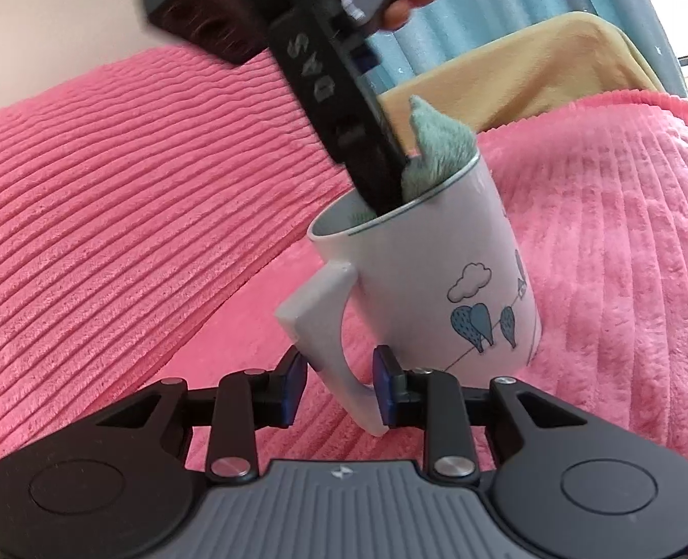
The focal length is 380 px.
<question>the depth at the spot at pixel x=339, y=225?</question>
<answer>0.159 m</answer>
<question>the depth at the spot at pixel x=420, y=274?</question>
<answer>0.125 m</answer>
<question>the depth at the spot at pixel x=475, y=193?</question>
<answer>0.121 m</answer>
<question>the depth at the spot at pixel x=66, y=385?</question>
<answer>0.290 m</answer>
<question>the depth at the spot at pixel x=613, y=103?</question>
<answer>0.423 m</answer>
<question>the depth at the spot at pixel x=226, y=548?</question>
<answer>0.042 m</answer>
